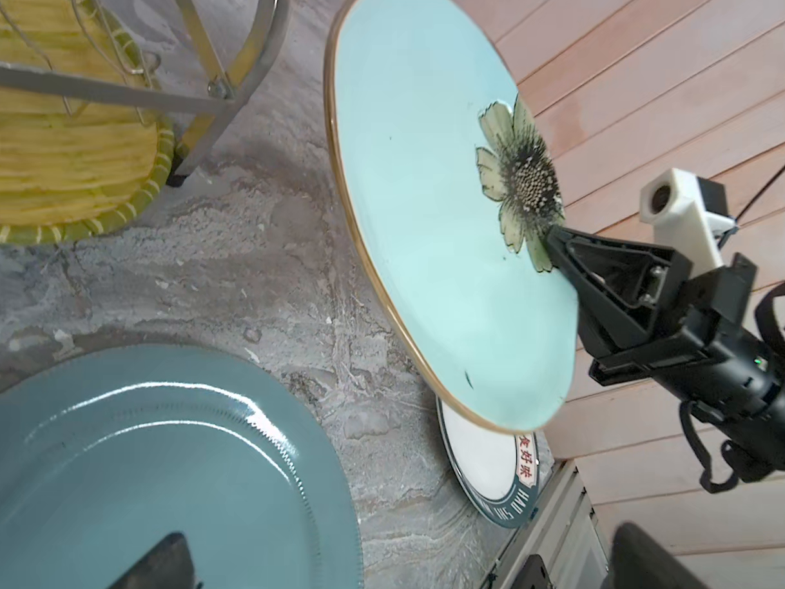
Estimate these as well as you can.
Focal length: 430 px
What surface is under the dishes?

They are over a grey, marble-patterned surface.

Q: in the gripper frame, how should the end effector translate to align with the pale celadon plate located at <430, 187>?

0.017 m right / 0.042 m up

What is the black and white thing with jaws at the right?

A robot arm with a gripper

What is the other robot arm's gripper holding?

Plate

